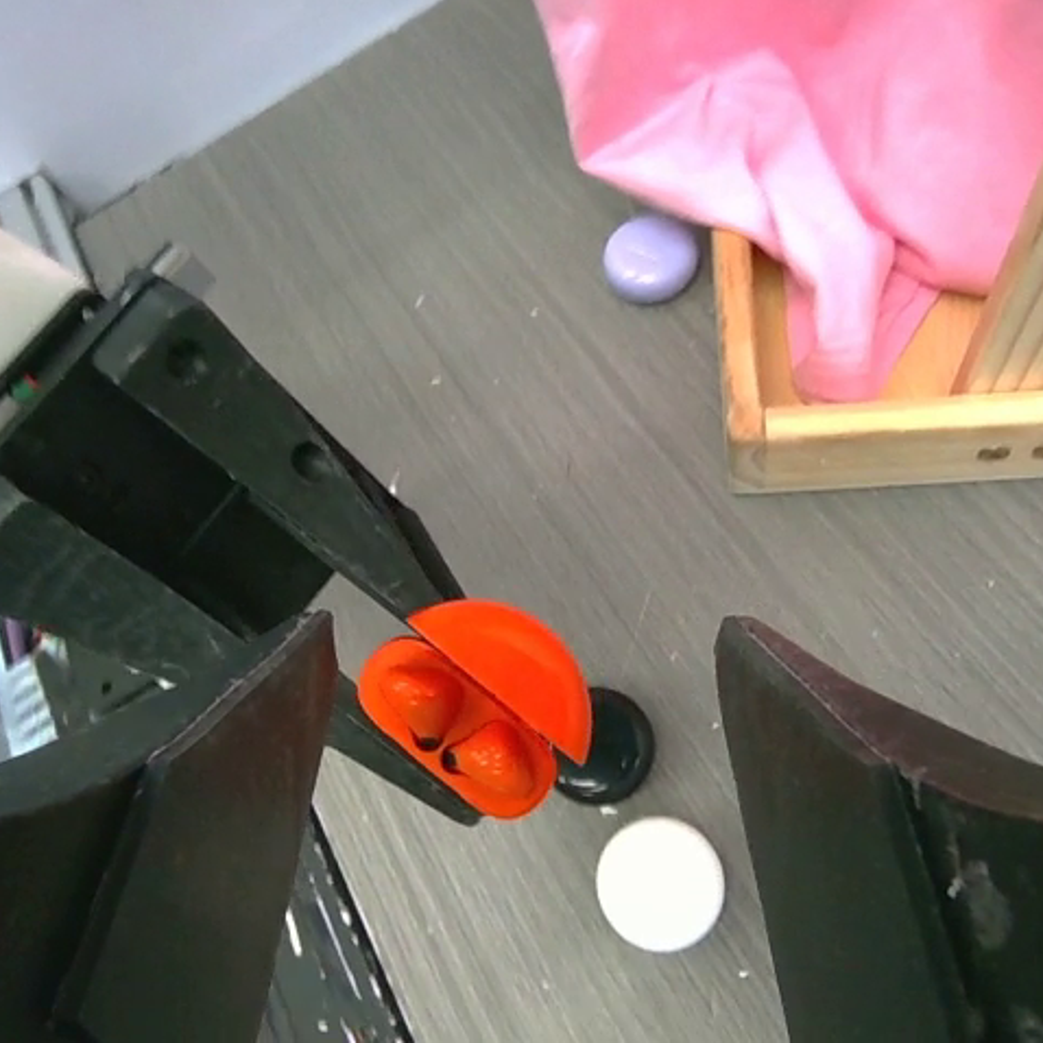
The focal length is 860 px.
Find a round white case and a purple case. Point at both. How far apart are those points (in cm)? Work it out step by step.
Round white case: pixel (657, 882), depth ~ 32.9 cm
Purple case: pixel (651, 258), depth ~ 43.5 cm
Difference across the image ~ 27.4 cm
Depth difference = 43.5 - 32.9 = 10.6 cm
Total distance = sqrt(difference across the image**2 + depth difference**2) = sqrt(27.4**2 + 10.6**2) = 29.4 cm
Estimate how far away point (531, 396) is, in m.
0.445
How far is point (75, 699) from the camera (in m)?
0.428
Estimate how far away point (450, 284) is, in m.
0.485
